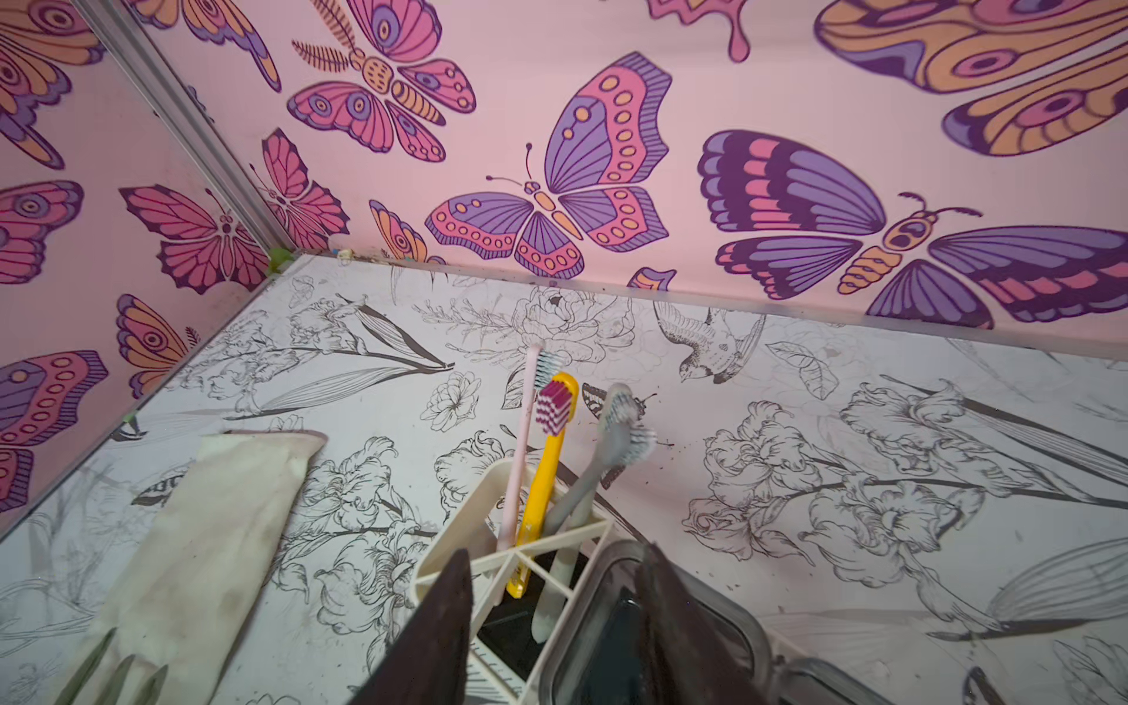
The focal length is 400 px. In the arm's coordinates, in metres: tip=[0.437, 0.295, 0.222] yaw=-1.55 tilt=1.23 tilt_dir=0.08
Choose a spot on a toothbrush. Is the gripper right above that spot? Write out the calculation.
Toothbrush: pixel (558, 398)
Going straight down, the gripper lands at: (609, 683)
Error right in the picture ≈ -0.005 m
Error up in the picture ≈ 0.067 m
Picture right, in the arm's axes = (cos(yaw), sin(yaw)) = (cos(-1.55), sin(-1.55)) = (0.021, -1.000)
Picture up, in the arm's axes = (-sin(yaw), cos(yaw)) = (1.000, 0.021)
Move = error right * picture right + error up * picture up = -0.005 * (0.021, -1.000) + 0.067 * (1.000, 0.021) = (0.067, 0.006) m
Goal = tip + move = (0.437, 0.295) + (0.067, 0.006) = (0.504, 0.301) m
Length of the move = sqrt(0.067^2 + 0.006^2) = 0.067 m
Lined up (within 0.02 m)? 0.067 >= 0.02, so no
